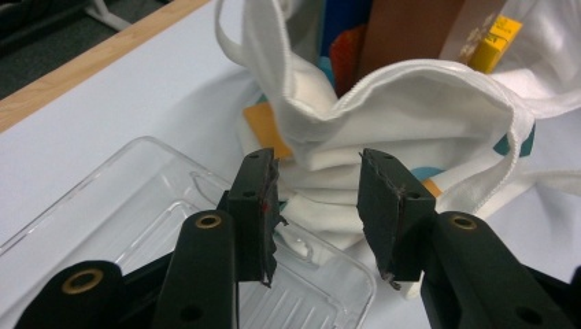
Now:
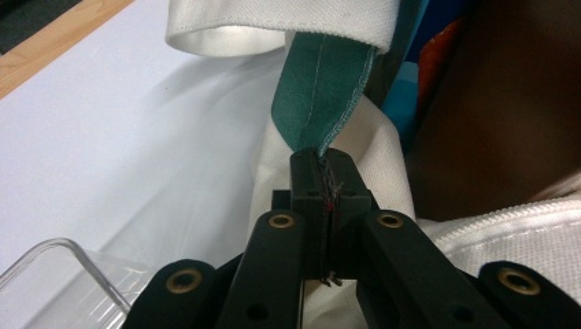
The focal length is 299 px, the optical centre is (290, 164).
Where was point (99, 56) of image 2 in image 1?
[118, 79]
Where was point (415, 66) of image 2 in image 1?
[328, 60]
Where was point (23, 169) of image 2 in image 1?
[65, 151]
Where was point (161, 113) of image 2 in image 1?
[168, 112]
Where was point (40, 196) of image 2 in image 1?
[80, 167]
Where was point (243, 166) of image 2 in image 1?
[230, 140]
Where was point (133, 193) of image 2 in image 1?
[152, 161]
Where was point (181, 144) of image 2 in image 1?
[185, 130]
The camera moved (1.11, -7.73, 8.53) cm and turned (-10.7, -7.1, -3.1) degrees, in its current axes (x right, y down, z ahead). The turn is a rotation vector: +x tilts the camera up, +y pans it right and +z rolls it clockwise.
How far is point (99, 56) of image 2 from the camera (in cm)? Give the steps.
Same point in image 1: (118, 79)
Lens distortion: small
Corrected for the turn = (118, 79) rotated by (10.7, 7.1, 3.1) degrees = (160, 13)
Shift in x = 160 - 99 = 61 px
Pixels from centre = 160 - 290 = -130 px
Depth = (focal length * move right - pixels from centre * move ahead) / shift = (299 * 1.11 - (-130) * 8.53) / 61 = (331.89 - (-1108.9)) / 61 = 1440.79 / 61 = 23.6 cm
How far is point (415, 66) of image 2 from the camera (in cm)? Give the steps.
Same point in image 1: (328, 60)
Lens distortion: small
Corrected for the turn = (328, 60) rotated by (10.7, 7.1, 3.1) degrees = (380, -8)
Shift in y = -8 - 66 = -74 px
Pixels from centre = -8 - 164 = -172 px
Depth = (focal length * move down - pixels from centre * move ahead) / shift = (299 * (-7.73) - (-172) * 8.53) / (-74) = (-2311.27 - (-1467.16)) / (-74) = -844.11 / (-74) = 11.4 cm
